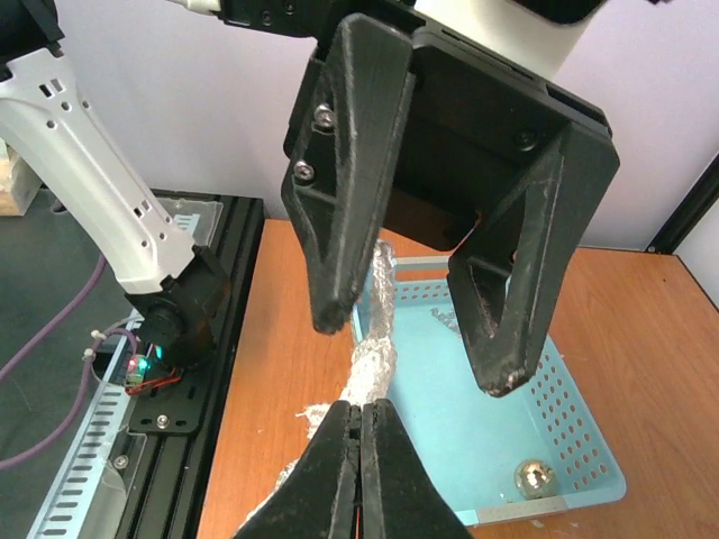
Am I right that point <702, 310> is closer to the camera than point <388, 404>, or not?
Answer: no
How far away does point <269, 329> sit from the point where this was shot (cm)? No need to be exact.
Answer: 55 cm
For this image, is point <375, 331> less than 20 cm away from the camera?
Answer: yes
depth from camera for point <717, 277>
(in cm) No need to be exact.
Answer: 70 cm
